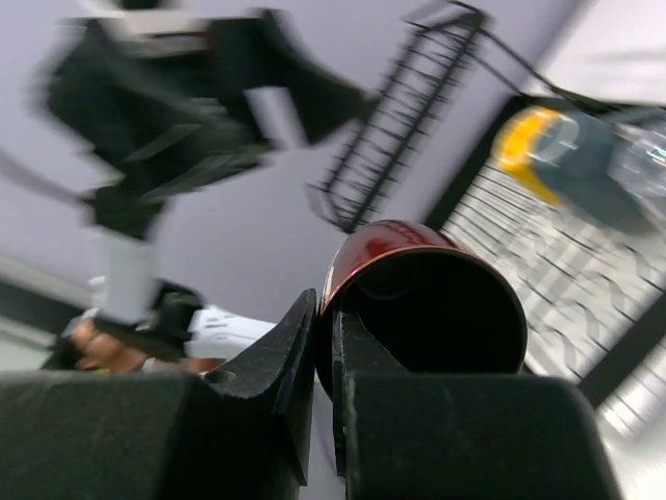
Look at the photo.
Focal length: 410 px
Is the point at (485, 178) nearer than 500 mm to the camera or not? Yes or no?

no

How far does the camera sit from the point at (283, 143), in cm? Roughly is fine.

73 cm

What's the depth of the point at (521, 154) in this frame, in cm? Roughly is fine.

46 cm

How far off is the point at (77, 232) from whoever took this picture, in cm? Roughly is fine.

75 cm

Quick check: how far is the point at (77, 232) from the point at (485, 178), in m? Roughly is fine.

0.74 m

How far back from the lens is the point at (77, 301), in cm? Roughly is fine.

80 cm

